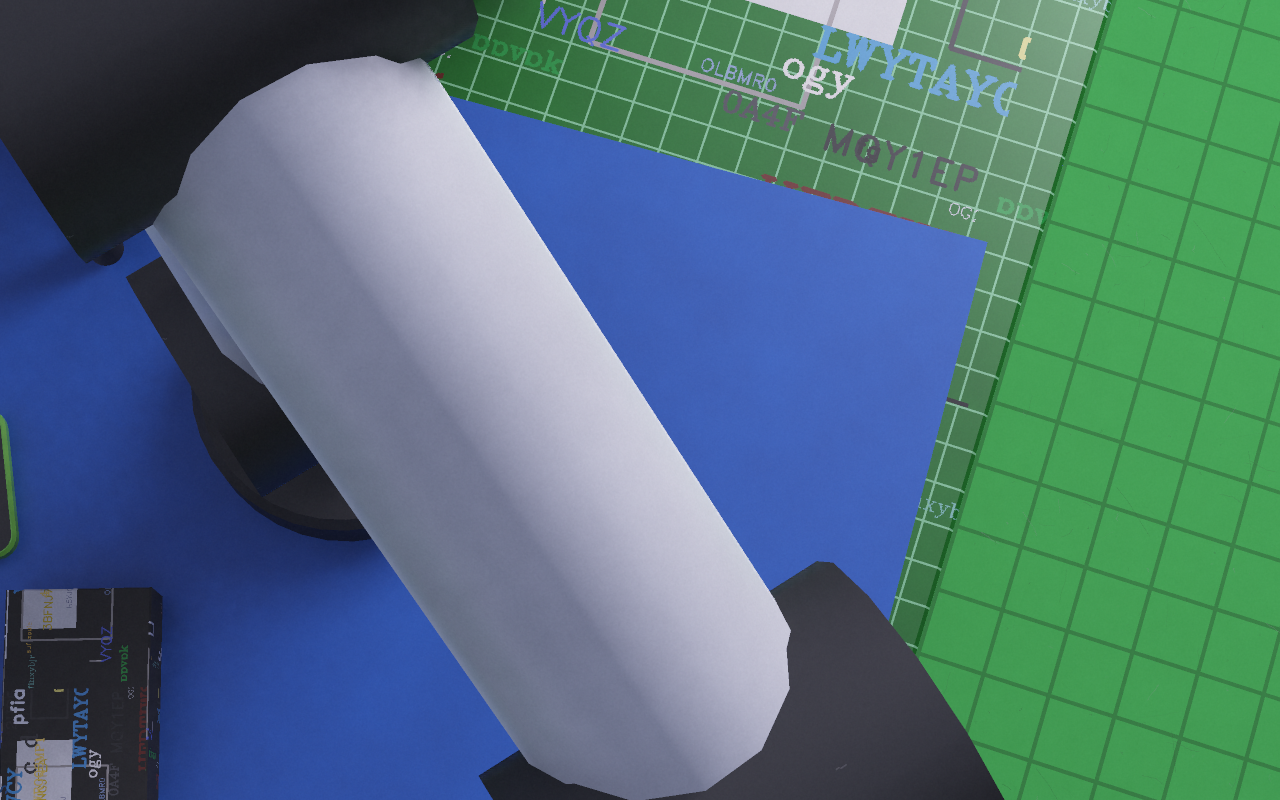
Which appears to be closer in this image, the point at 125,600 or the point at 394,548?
the point at 394,548

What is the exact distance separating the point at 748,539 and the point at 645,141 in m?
0.192

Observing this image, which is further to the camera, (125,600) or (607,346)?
(125,600)

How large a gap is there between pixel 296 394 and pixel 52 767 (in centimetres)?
50.0

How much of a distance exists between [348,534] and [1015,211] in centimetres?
33.8

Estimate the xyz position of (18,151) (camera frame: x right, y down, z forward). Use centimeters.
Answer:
(-13.8, -5.5, 55.2)

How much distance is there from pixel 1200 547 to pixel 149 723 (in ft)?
3.436

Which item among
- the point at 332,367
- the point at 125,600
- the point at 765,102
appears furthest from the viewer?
the point at 765,102

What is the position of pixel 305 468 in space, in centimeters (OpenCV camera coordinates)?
(-13.0, 2.7, 96.7)

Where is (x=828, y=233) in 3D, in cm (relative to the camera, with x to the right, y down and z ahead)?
(8.6, -7.6, 113.6)

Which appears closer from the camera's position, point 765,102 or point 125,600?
point 125,600

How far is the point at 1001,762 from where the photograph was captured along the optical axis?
185.1 centimetres

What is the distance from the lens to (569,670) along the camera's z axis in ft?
2.026

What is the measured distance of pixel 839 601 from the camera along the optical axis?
0.652 metres

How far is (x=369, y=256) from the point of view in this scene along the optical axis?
58.4 cm

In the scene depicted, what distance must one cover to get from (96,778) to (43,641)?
63 mm

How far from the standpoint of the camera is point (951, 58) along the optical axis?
3.797 ft

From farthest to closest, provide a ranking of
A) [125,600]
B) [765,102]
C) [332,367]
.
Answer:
1. [765,102]
2. [125,600]
3. [332,367]

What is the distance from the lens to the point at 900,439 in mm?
1115

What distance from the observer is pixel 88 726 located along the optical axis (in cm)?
105.3

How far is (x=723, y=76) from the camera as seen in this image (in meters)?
1.154

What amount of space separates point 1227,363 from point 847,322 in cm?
87.4

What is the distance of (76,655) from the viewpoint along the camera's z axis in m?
1.060
